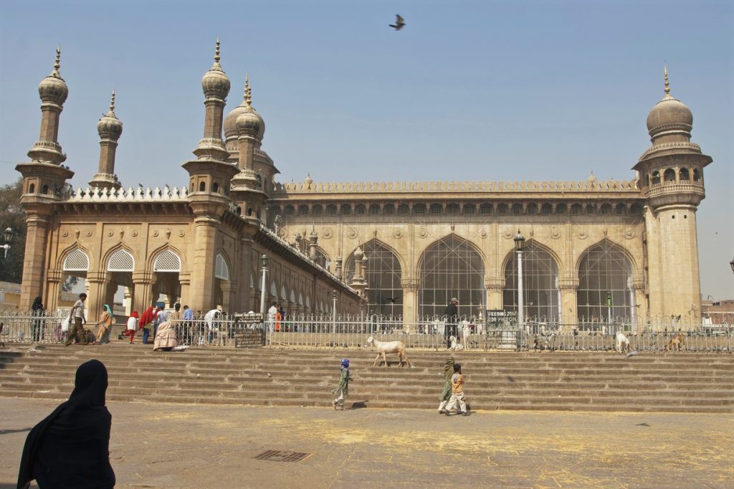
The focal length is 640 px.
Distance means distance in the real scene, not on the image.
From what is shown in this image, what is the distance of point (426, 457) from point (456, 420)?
2815mm

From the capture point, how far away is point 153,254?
1627 centimetres

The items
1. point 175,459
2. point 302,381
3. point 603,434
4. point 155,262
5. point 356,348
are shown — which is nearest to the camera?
point 175,459

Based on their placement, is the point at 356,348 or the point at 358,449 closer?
the point at 358,449

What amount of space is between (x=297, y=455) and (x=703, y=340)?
14.1 metres

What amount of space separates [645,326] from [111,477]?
595 inches

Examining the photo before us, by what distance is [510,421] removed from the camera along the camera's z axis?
8.67 metres

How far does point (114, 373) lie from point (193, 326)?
261 centimetres

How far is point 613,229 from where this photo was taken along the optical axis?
39.4m

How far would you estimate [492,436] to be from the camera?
732 cm

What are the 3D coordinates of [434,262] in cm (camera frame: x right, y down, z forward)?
(426, 116, 4100)

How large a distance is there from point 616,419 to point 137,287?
1185 cm

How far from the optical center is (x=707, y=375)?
11562 mm

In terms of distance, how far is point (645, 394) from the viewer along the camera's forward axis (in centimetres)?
1066

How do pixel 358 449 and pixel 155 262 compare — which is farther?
pixel 155 262

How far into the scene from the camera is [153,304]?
18.5 meters

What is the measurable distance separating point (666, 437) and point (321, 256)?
31417 mm

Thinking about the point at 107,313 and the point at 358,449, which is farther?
the point at 107,313

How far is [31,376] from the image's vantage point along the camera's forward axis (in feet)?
37.4

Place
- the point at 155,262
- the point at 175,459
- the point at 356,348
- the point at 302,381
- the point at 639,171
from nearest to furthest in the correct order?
1. the point at 175,459
2. the point at 302,381
3. the point at 356,348
4. the point at 155,262
5. the point at 639,171

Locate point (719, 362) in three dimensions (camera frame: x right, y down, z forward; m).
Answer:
(6.75, 2.26, 12.35)

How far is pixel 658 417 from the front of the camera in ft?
30.8

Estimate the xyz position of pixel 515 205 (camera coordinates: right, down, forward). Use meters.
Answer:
(9.13, -2.41, 39.78)
